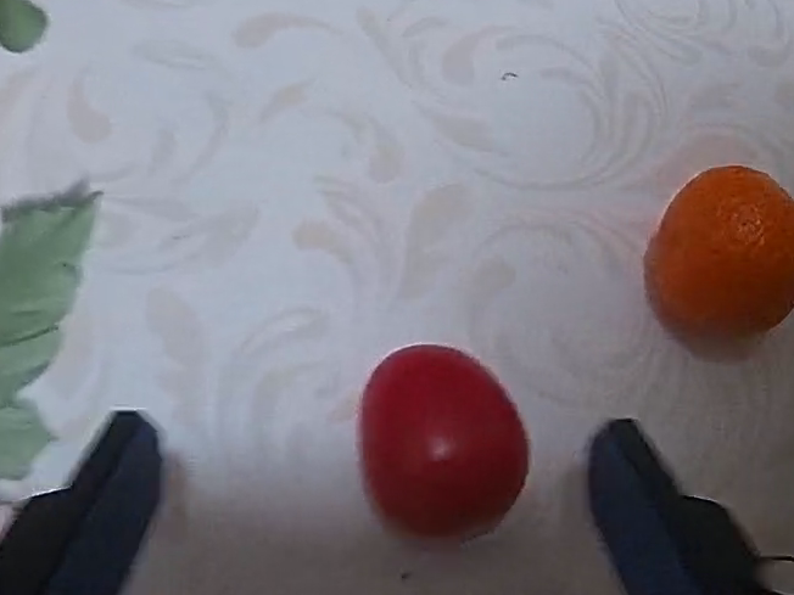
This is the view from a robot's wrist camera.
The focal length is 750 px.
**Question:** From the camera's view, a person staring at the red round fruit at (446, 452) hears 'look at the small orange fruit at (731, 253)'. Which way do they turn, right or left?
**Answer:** right

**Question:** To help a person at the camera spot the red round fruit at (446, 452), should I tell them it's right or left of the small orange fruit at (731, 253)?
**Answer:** left

